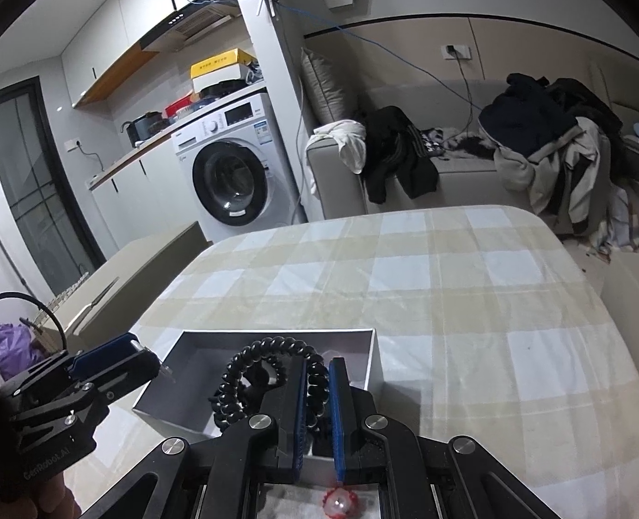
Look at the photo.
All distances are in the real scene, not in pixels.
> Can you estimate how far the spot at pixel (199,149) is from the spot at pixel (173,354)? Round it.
Roughly 5 ft
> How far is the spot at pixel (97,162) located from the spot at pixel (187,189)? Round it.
Roughly 4 ft
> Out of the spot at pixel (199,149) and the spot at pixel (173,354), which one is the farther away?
The spot at pixel (199,149)
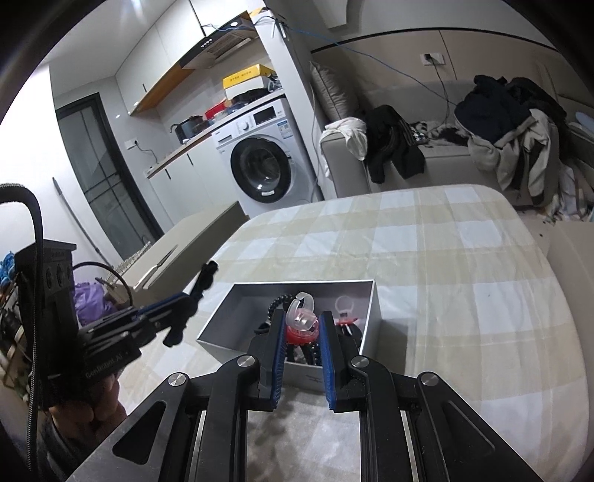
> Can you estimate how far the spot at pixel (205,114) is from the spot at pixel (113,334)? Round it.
Roughly 7 ft
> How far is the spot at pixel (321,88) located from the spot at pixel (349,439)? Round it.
Roughly 5 ft
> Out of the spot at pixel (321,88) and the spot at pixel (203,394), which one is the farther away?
The spot at pixel (321,88)
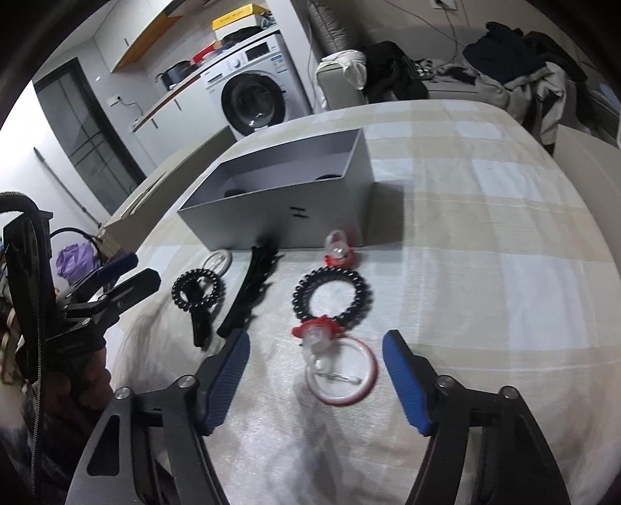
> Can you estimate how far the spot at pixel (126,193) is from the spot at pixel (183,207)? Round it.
Roughly 8 ft
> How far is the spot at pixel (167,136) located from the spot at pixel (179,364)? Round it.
Roughly 7 ft
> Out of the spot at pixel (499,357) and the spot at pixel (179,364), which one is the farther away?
The spot at pixel (179,364)
